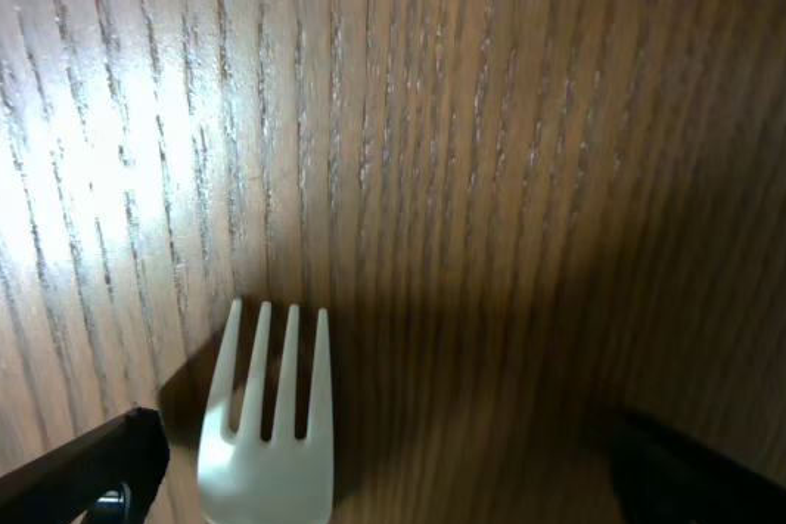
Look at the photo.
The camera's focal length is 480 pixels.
> Estimate the vertical offset, in the end effector's frame, from the end-effector axis to the white plastic fork at pixel column 264, row 480.
Approximately 0.002m down.
> How much do the fingers need to go left or right to get in line with the white plastic fork at pixel column 264, row 480?
About 0.020m to the left, I think.
> Can you tell how far the white plastic fork at pixel column 264, row 480 is from the camera?
Depth: 0.088m.
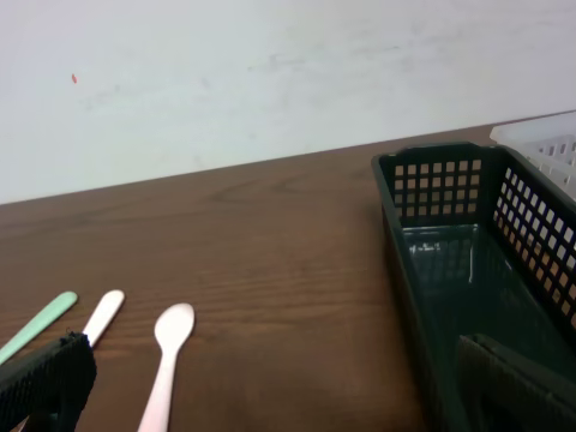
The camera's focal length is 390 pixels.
> Estimate the vertical offset, in the end effector's frame, from the end-effector axis to the white handle at pixel column 159, row 406.
Approximately 0.168m down.
> How much do the fingers need to go left or right to get in line with the dark basket at pixel column 513, row 269?
About 0.213m to the right, I think.
> Can you tell how far the white handle at pixel column 159, row 406 is from the camera?
Depth: 0.273m.
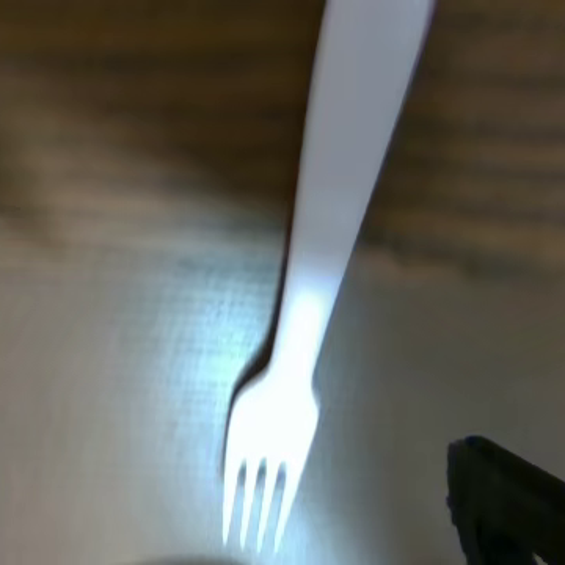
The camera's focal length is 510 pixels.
> Estimate the vertical offset, in the end effector's frame, from the end-effector axis to the white fork at pixel column 371, row 29.
Approximately 0.074m up.
> How much do the fingers need to go left or right to get in line with the white fork at pixel column 371, row 29?
About 0.039m to the right, I think.
> Can you tell how far the white fork at pixel column 371, row 29 is from the camera?
Depth: 0.118m.
